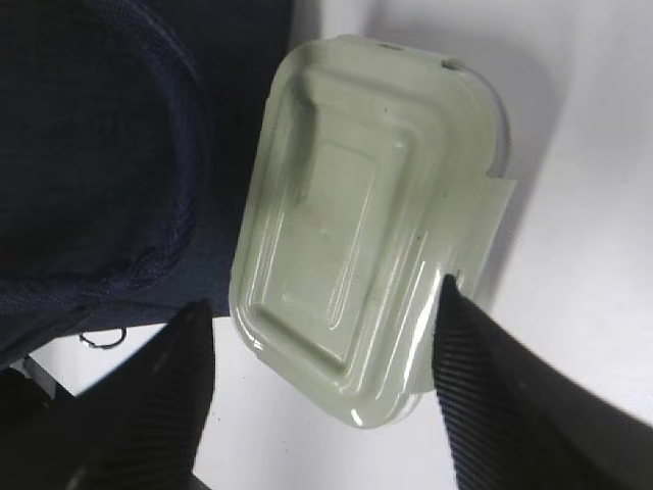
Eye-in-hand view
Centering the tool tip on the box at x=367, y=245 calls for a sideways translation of 1.8 cm right.
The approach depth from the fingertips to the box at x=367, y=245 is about 6.8 cm.
